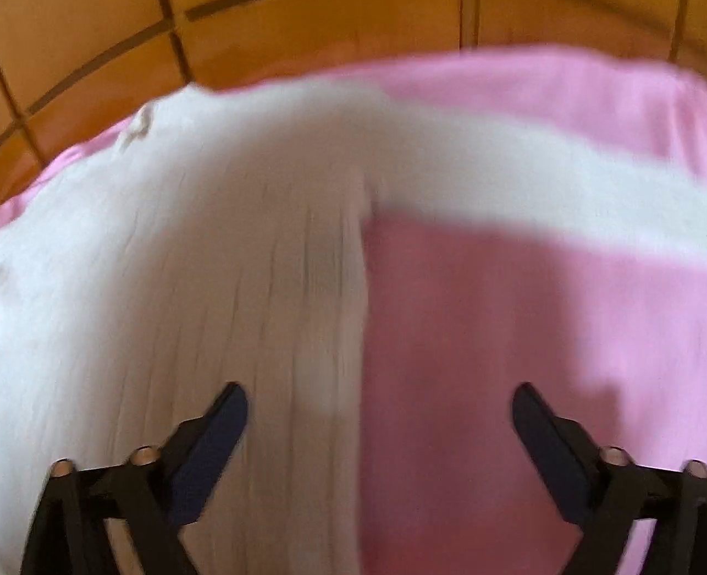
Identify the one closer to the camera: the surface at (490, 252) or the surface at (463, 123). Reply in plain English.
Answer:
The surface at (490, 252), it seems.
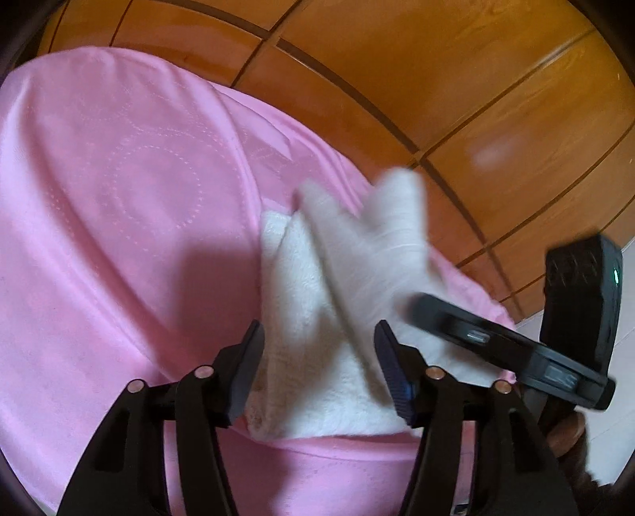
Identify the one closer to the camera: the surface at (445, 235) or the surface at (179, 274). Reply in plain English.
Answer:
The surface at (179, 274), it seems.
